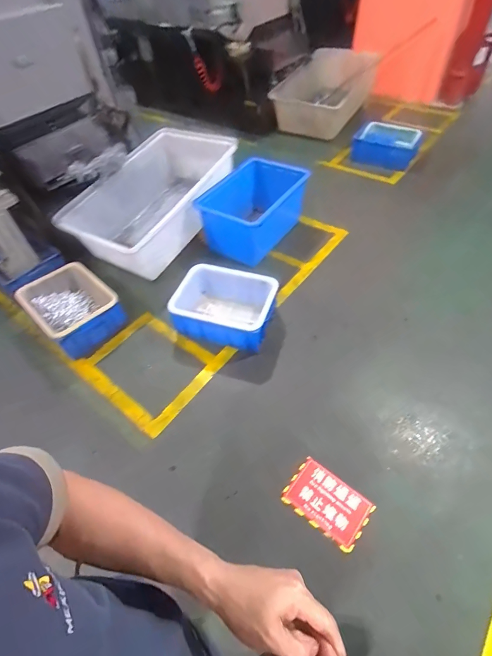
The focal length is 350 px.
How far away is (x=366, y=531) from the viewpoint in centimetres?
123.3

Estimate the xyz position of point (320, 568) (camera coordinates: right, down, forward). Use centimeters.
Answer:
(25.0, 81.1, 118.6)

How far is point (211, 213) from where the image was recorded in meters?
1.954

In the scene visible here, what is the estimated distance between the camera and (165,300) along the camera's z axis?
1.880 metres

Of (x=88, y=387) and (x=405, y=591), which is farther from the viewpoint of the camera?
(x=88, y=387)

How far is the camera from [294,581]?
1.218 feet

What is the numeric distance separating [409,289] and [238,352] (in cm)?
94.3

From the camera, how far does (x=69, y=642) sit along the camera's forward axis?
224mm

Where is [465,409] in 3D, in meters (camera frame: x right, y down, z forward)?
(0.931, 0.348, 1.494)

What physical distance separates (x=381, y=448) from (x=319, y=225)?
141.5cm

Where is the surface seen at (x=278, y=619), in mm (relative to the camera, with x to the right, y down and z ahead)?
(32, 287, 346)

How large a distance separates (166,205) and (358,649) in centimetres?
238.9

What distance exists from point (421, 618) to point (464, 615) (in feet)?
0.417

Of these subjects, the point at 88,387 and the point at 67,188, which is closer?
the point at 88,387

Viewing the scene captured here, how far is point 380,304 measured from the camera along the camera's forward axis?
5.691ft

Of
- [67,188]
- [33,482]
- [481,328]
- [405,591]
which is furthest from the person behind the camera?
[67,188]

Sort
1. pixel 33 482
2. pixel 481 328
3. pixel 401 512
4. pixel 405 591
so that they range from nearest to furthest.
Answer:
pixel 33 482, pixel 405 591, pixel 401 512, pixel 481 328

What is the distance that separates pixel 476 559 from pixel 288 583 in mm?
1162

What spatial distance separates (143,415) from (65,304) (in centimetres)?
76.9

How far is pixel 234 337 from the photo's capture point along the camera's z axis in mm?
1665

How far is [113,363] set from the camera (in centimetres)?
167.9

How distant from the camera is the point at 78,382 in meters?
1.586
